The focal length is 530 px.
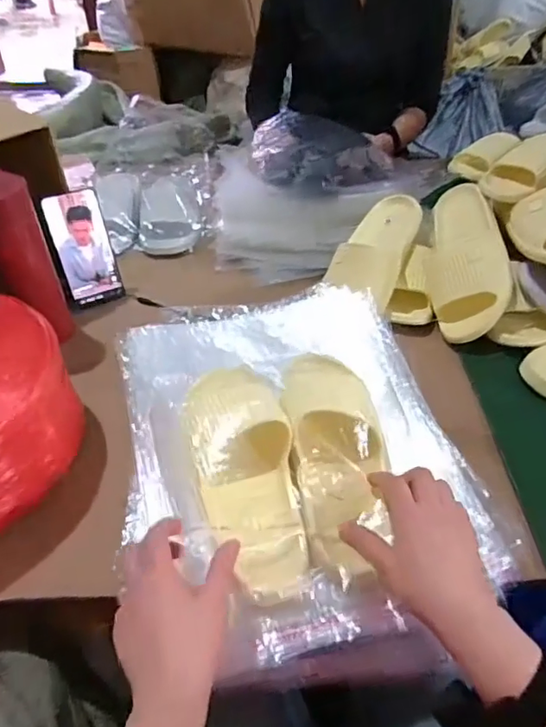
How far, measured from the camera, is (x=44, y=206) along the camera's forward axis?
0.711m

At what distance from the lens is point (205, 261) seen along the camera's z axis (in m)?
0.880

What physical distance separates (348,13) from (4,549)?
1.239 m

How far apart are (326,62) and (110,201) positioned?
67.4 cm

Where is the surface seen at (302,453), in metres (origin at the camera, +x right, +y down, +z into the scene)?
(0.029, 0.088, 0.516)

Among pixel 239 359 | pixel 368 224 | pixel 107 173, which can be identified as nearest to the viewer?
pixel 239 359

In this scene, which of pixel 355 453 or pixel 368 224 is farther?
pixel 368 224

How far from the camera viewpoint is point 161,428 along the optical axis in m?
0.557

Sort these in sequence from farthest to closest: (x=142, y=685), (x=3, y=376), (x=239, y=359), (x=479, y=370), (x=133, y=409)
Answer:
(x=479, y=370), (x=239, y=359), (x=133, y=409), (x=3, y=376), (x=142, y=685)

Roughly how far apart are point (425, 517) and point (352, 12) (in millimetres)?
1157

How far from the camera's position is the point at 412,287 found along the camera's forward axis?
76.8cm

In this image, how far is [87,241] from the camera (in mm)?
750

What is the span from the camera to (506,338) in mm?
700

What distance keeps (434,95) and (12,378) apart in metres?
1.211

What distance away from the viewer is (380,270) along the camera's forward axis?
74.1cm

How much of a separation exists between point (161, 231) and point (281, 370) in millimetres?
398

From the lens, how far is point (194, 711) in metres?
0.352

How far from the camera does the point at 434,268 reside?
0.746m

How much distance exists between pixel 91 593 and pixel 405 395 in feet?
1.258

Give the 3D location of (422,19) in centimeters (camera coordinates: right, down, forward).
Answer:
(34.2, -78.5, 120.7)

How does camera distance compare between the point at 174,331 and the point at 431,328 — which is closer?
the point at 174,331

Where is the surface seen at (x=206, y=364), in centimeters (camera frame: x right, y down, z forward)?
(-8.0, 0.2, 63.5)

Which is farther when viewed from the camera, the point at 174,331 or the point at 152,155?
the point at 152,155
